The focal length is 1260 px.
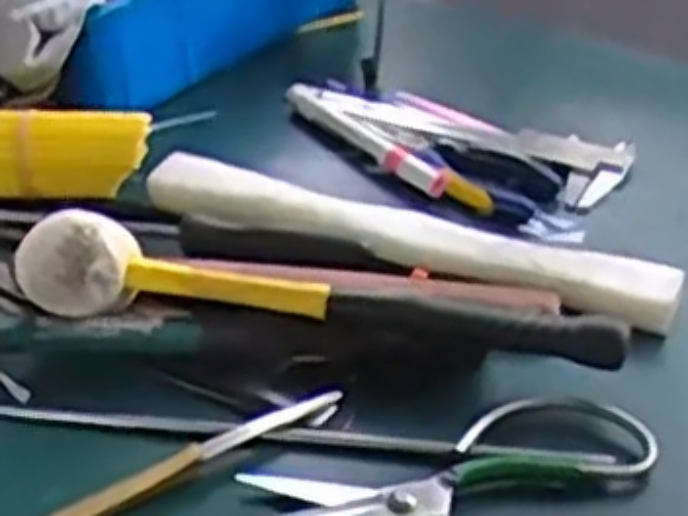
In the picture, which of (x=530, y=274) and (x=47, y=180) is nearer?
(x=530, y=274)

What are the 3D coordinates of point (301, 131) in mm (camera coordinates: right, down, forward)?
(-27, -82, 821)

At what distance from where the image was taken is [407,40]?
1.043m

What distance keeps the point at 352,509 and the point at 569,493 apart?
96 mm

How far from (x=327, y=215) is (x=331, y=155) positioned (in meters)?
0.115

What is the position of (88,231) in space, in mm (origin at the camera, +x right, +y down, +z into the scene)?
(-120, -12, 595)

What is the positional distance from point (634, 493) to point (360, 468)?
0.120m

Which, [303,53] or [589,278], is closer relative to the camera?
[589,278]

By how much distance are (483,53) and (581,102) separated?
9.2 centimetres

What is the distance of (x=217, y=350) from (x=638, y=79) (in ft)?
1.452

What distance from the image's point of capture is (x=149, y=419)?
586mm

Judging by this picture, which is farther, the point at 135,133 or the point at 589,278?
the point at 135,133

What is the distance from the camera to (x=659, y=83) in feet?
2.925

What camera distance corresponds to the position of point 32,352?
0.596 metres

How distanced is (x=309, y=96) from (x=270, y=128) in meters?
0.033

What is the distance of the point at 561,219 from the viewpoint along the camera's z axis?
2.372ft

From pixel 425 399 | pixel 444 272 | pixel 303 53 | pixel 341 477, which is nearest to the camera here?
pixel 341 477

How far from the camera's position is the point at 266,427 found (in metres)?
0.567

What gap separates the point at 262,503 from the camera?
1.747 ft

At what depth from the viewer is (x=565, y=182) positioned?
0.754 metres

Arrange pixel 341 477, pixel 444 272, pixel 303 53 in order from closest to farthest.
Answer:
1. pixel 341 477
2. pixel 444 272
3. pixel 303 53

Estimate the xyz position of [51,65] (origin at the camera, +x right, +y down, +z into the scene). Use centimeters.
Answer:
(-17.7, -11.6, 76.7)

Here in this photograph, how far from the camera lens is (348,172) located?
30.89 inches
